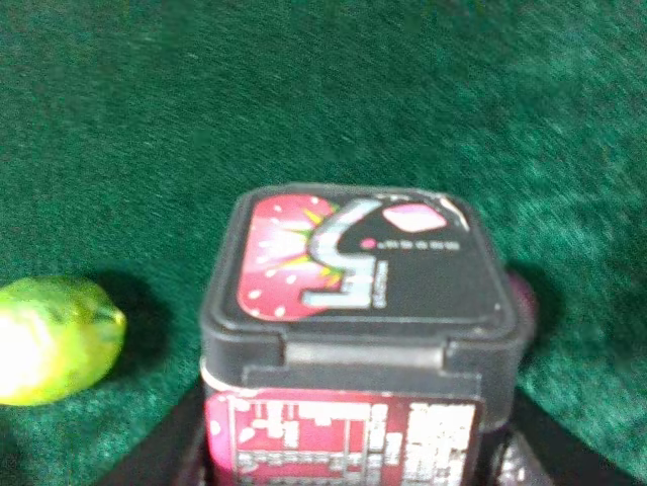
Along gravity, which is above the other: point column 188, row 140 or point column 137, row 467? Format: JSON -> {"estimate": "point column 137, row 467"}
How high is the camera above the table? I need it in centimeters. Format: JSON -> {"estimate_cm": 31}
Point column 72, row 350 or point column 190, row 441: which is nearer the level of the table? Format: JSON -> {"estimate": "point column 72, row 350"}
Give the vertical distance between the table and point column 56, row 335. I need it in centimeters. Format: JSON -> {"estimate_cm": 5}
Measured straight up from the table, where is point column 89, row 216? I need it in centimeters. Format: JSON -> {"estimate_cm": 0}
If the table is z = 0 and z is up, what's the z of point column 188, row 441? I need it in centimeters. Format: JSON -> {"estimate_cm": 24}
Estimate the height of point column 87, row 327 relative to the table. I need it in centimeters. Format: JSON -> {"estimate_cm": 4}
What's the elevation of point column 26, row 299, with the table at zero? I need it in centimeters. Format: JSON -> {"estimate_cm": 5}
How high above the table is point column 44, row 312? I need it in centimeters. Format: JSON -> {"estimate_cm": 5}
